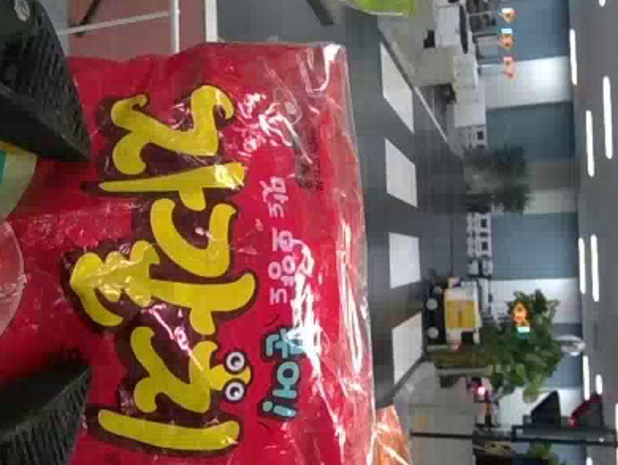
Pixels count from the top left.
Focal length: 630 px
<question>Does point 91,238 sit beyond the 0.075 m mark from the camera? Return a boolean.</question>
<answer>True</answer>
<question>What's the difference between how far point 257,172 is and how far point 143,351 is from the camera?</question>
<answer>0.028 m</answer>
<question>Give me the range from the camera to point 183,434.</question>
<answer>0.166 m</answer>
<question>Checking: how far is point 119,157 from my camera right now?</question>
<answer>0.185 m</answer>
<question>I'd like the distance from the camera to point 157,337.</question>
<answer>0.166 m</answer>
